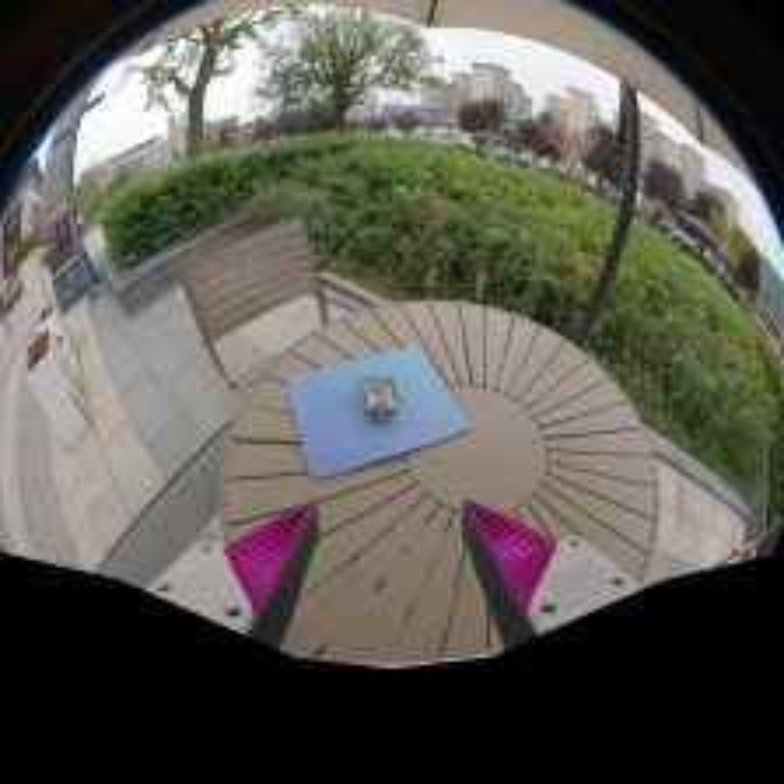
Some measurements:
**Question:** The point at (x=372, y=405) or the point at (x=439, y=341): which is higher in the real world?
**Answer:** It's the point at (x=372, y=405).

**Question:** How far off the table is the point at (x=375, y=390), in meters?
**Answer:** Its height is 0.030 m.

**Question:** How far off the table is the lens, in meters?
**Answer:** It's 0.396 m up.

